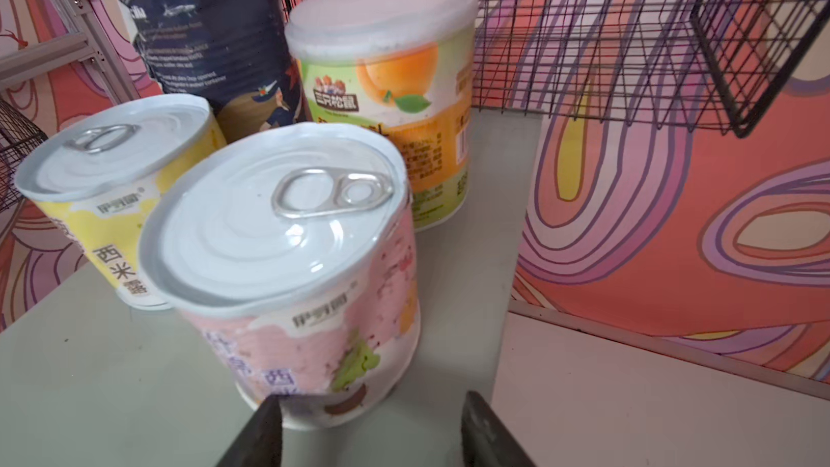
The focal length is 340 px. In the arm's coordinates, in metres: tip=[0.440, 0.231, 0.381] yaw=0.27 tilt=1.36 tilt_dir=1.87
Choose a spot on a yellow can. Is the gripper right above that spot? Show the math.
Yellow can: pixel (108, 187)
Going straight down, the gripper lands at: (370, 438)
Gap right in the image ≈ -0.082 m
Gap up in the image ≈ 0.058 m
Image right, in the arm's axes = (cos(yaw), sin(yaw)) = (cos(0.27), sin(0.27)) = (0.964, 0.267)
Image up, in the arm's axes = (-sin(yaw), cos(yaw)) = (-0.267, 0.964)
Move = gap right * image right + gap up * image up = -0.082 * (0.964, 0.267) + 0.058 * (-0.267, 0.964) = (-0.095, 0.034) m
Target = tip + move = (0.440, 0.231) + (-0.095, 0.034) = (0.345, 0.265) m
Length of the move = sqrt((-0.095)^2 + 0.034^2) = 0.101 m
Lined up (within 0.02 m)? 0.101 >= 0.02, so no
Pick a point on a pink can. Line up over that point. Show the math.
Pink can: pixel (287, 251)
Going straight down, the gripper lands at: (370, 438)
Gap right in the image ≈ -0.012 m
Gap up in the image ≈ 0.018 m
Image right, in the arm's axes = (cos(yaw), sin(yaw)) = (cos(0.27), sin(0.27)) = (0.964, 0.267)
Image up, in the arm's axes = (-sin(yaw), cos(yaw)) = (-0.267, 0.964)
Move = gap right * image right + gap up * image up = -0.012 * (0.964, 0.267) + 0.018 * (-0.267, 0.964) = (-0.016, 0.014) m
Target = tip + move = (0.440, 0.231) + (-0.016, 0.014) = (0.424, 0.245) m
Length of the move = sqrt((-0.016)^2 + 0.014^2) = 0.021 m
Lined up before moving (within 0.02 m)? 0.021 >= 0.02, so no
